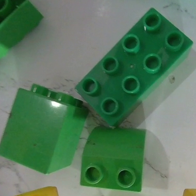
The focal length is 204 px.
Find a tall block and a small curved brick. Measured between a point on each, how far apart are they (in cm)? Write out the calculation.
Tall block: pixel (42, 129), depth: about 10.4 cm
Small curved brick: pixel (114, 158), depth: about 10.1 cm
Offset in the image plane: about 3.9 cm
Depth offset = 10.4 - 10.1 = 0.3 cm
Total distance = sqrt(offset in the image plane^2 + depth offset^2) = sqrt(3.9^2 + 0.3^2) = 3.9 cm
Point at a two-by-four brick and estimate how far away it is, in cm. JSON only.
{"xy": [135, 65], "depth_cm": 10.9}
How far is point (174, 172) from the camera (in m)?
0.12
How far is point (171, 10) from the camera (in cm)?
12.9
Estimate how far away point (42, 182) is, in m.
0.14
